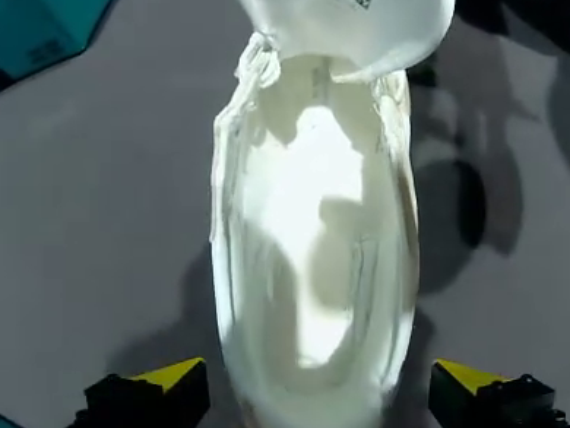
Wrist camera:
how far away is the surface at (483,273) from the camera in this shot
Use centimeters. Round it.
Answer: Estimated at 19 centimeters.
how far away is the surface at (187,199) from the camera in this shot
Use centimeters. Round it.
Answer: Estimated at 21 centimeters.
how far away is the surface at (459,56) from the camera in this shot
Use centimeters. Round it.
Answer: Estimated at 22 centimeters.
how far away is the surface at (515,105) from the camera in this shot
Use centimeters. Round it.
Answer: Estimated at 21 centimeters.
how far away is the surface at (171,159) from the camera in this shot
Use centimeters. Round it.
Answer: Estimated at 21 centimeters.
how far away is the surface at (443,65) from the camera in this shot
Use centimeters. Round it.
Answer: Estimated at 22 centimeters.
